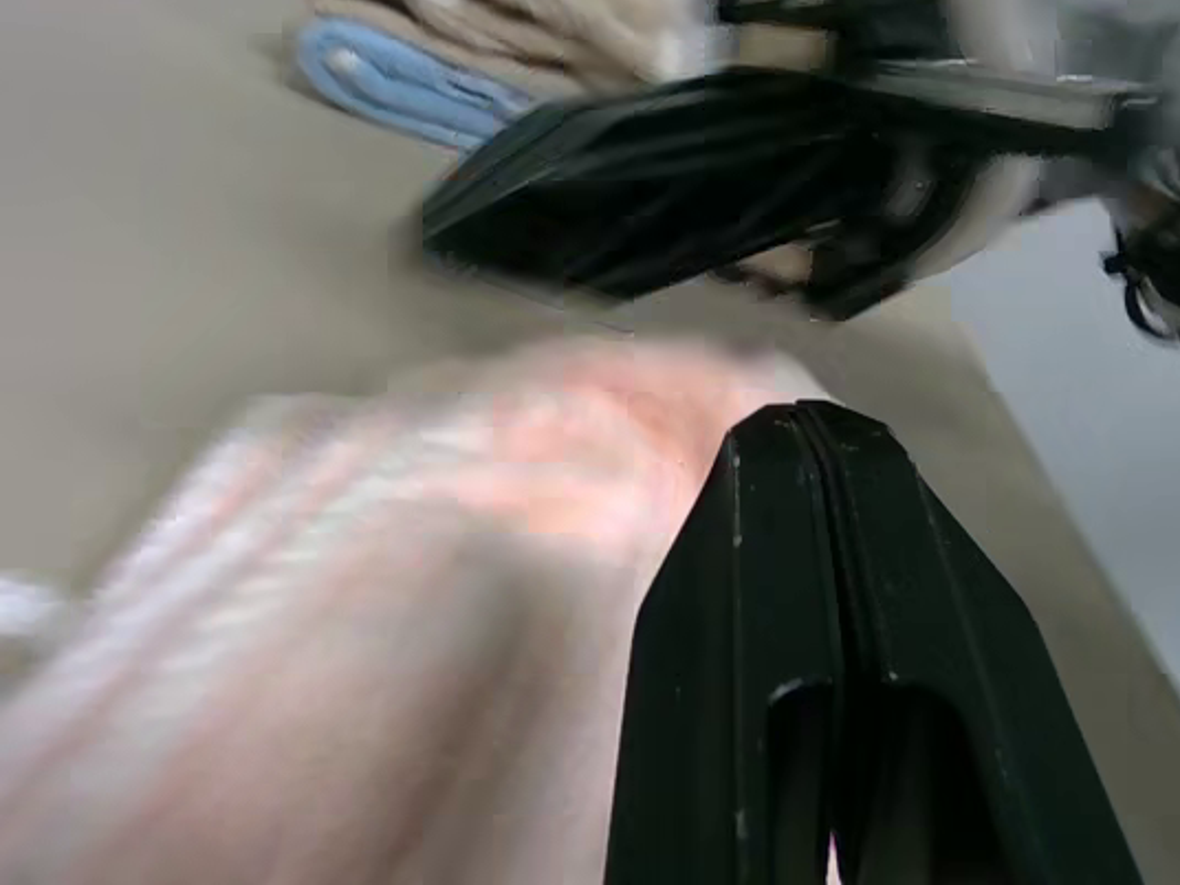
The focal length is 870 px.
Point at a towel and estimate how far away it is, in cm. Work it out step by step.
Position in the image: (359, 69)
Edge pixels: (393, 126), (422, 49)
Size in pixels = √((422 − 393)² + (126 − 49)²) = 82 px
Actual size ≈ 3.5 cm
Depth = focal length × actual size ÷ size in pixels = 870 × 3.5 ÷ 82 = 37.1 cm
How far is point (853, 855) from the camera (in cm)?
6.4
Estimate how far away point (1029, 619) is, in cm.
6.7
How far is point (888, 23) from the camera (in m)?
0.159
